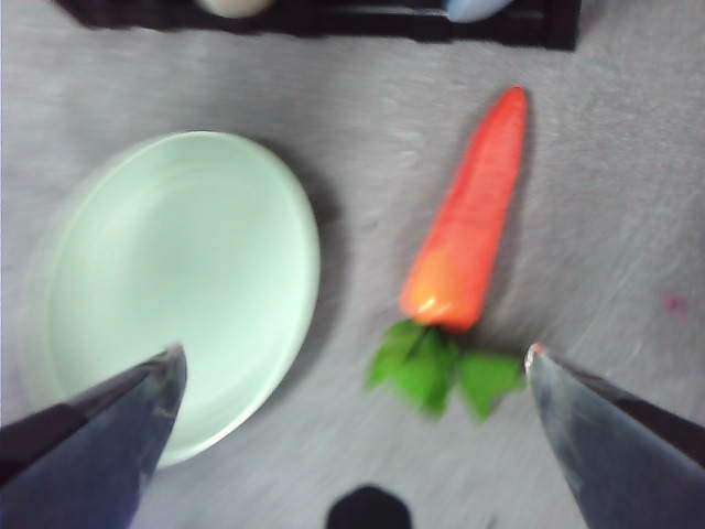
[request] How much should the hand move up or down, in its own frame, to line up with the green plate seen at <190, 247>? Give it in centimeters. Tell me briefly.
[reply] You'd move 3.7 cm down.
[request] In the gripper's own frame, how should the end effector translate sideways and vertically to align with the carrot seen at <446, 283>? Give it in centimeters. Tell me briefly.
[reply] Shift 4.1 cm right and 2.2 cm down.
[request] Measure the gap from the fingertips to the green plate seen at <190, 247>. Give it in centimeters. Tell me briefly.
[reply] Estimated at 23.0 cm.
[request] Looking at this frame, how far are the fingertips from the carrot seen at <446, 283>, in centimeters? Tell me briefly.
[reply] It measures 11.1 cm.
